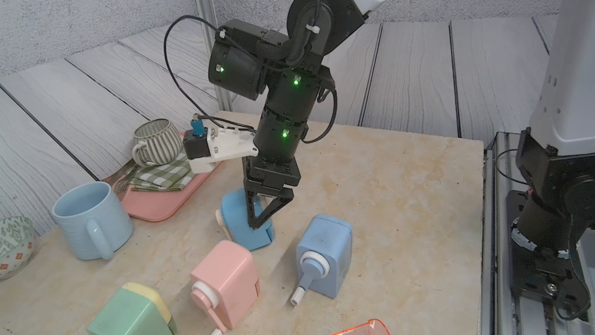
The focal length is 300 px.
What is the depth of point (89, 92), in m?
0.601
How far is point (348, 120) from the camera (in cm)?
75.4
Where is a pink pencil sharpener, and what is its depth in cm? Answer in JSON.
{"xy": [225, 281], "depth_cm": 32.0}
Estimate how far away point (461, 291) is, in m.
0.362
